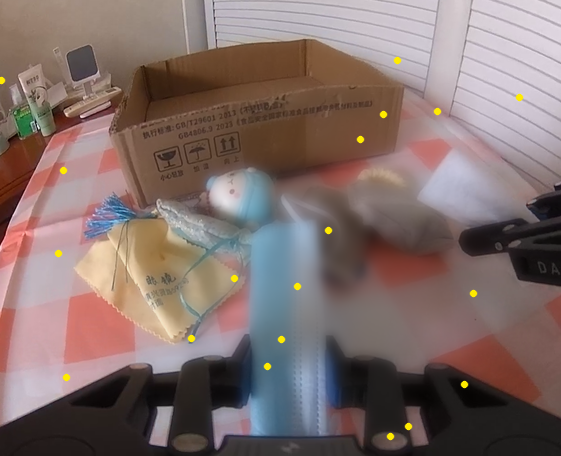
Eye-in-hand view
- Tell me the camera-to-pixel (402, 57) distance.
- approx. 51.8 cm
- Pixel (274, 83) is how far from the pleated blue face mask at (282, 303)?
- approx. 40.1 cm
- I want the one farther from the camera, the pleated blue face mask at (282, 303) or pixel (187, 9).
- pixel (187, 9)
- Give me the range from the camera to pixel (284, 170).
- approx. 30.3 cm
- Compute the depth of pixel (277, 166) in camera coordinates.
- approx. 29.7 cm
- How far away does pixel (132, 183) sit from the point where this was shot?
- approx. 25.8 cm
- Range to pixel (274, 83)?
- approx. 46.9 cm
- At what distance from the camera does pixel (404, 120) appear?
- approx. 39.7 cm
